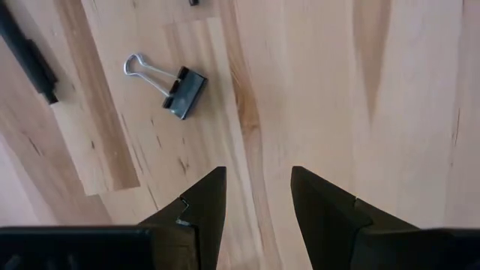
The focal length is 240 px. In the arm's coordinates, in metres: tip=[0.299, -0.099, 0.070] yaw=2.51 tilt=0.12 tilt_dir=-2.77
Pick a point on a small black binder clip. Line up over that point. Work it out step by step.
Small black binder clip: at (184, 94)
Going straight down, the gripper lands at: (247, 135)
Gap right in the image ~ -0.046 m
Gap up in the image ~ 0.034 m
Image right, in the arm's axes = (cos(yaw), sin(yaw)) = (cos(2.51), sin(2.51)) = (-0.807, 0.590)
Image up, in the arm's axes = (-sin(yaw), cos(yaw)) = (-0.590, -0.807)
Move = gap right * image right + gap up * image up = -0.046 * (-0.807, 0.590) + 0.034 * (-0.590, -0.807) = (0.017, -0.055) m
Goal = tip + move = (0.299, -0.099) + (0.017, -0.055) = (0.316, -0.154) m
Length of the move = sqrt(0.017**2 + (-0.055)**2) = 0.058 m
Lined up already (within 0.02 m)? 0.058 >= 0.02, so no
